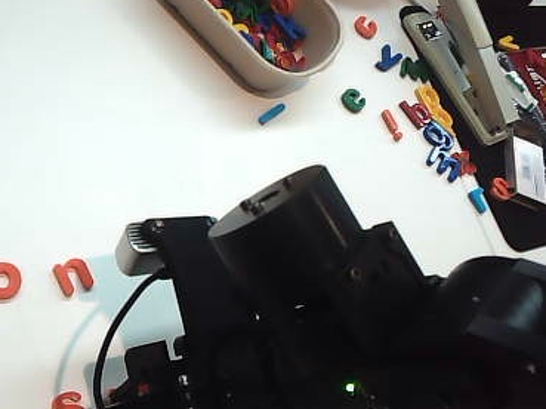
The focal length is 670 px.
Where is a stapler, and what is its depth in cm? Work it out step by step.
Position in the image: (452, 39)
Opposite edges: (438, 10), (496, 142)
Apparent size = √((496 − 438)² + (142 − 10)²) = 144 px
True size ≈ 15.0 cm
Distance from the camera = focal length × true size ÷ apparent size = 670 × 15.0 ÷ 144 = 69.8 cm
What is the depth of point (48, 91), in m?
0.52
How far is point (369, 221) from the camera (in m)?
0.59
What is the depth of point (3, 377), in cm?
42.2
